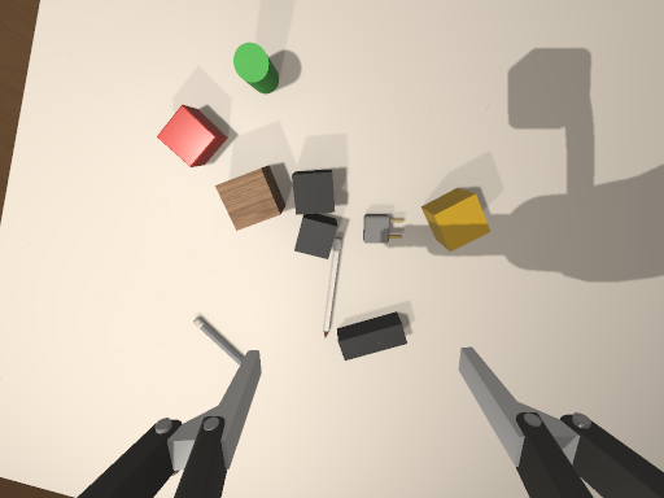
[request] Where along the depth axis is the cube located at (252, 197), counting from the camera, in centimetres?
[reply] 29.5cm
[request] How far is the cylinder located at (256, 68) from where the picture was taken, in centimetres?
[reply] 24.8cm
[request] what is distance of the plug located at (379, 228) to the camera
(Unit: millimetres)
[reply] 341mm
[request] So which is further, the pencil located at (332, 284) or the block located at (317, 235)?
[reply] the pencil
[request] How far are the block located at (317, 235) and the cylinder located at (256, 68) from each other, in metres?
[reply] 0.156m
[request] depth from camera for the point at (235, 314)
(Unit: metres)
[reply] 0.388m
